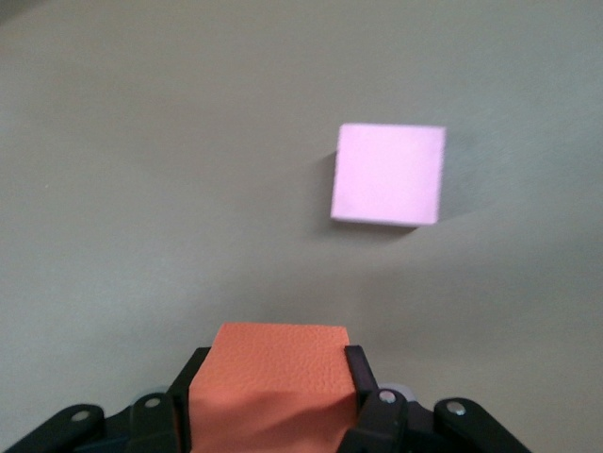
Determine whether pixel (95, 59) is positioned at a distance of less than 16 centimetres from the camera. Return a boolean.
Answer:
false
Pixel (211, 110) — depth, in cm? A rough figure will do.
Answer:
It's about 31 centimetres away.
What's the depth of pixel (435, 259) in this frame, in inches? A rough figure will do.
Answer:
I'd say 11 inches.
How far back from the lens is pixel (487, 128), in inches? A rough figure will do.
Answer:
Looks like 11 inches.
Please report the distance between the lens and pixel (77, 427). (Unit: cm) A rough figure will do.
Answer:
Roughly 10 centimetres from the viewpoint.
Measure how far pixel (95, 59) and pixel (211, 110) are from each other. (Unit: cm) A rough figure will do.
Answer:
That's roughly 12 centimetres.
